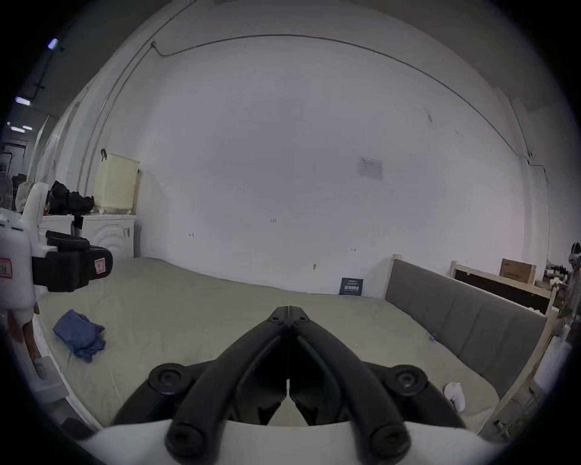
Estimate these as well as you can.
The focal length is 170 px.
Prompt: is point (x=409, y=214) more distant from the lens than point (x=234, y=352)
Response: Yes.

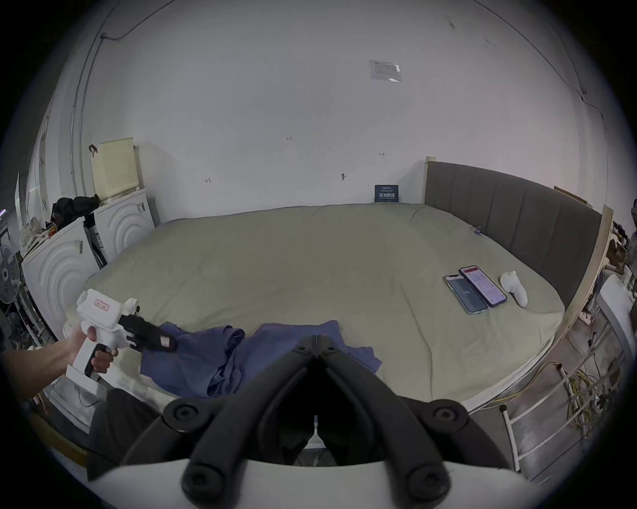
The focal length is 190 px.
Prompt: is point (x=313, y=105) more distant from the lens than point (x=362, y=333)
Response: Yes.

